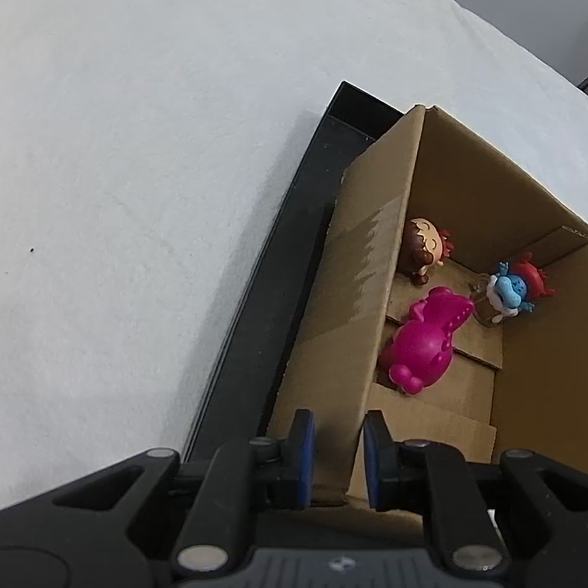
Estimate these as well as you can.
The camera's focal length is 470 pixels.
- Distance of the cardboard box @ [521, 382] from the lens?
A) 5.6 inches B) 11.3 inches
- B) 11.3 inches
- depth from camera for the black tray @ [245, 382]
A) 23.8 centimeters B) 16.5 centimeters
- A) 23.8 centimeters
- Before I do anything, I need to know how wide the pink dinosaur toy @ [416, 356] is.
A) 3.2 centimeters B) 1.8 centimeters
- A) 3.2 centimeters
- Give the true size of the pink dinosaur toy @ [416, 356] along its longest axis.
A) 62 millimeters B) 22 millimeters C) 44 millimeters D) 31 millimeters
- A) 62 millimeters
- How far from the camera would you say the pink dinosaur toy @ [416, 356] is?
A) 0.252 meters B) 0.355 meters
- A) 0.252 meters
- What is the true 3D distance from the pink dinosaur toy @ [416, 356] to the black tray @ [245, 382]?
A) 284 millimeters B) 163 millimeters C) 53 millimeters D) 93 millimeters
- D) 93 millimeters
